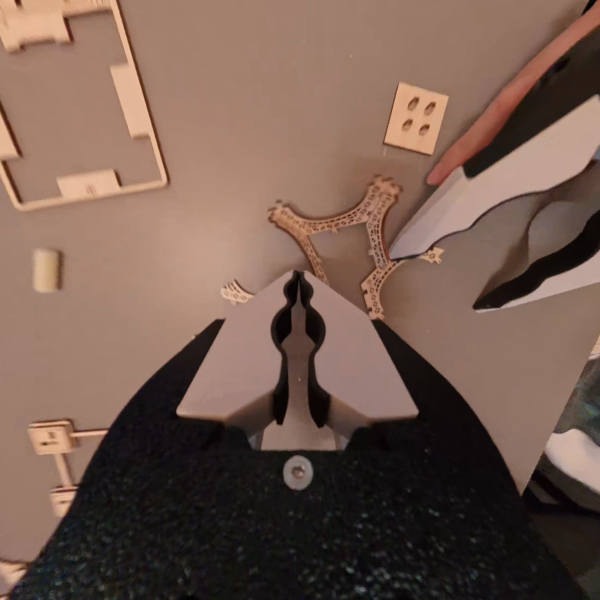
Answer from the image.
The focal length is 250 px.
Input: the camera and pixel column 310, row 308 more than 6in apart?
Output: no
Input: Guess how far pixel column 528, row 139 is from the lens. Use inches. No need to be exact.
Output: 4in
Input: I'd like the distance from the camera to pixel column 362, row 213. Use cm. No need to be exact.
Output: 17cm
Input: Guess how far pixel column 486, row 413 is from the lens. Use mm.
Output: 210mm
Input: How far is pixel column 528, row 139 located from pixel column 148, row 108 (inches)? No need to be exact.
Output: 7in
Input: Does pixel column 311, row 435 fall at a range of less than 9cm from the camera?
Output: no
